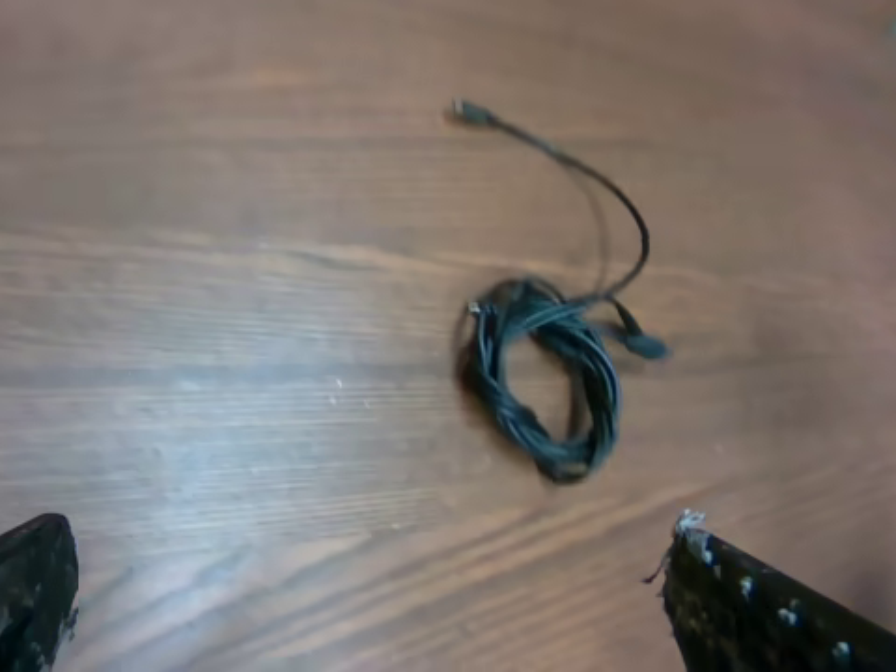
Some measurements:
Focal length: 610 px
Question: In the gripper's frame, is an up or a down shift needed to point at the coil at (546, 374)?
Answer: down

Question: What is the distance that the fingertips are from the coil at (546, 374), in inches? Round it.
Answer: 12 inches

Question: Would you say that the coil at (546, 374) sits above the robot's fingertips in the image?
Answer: yes

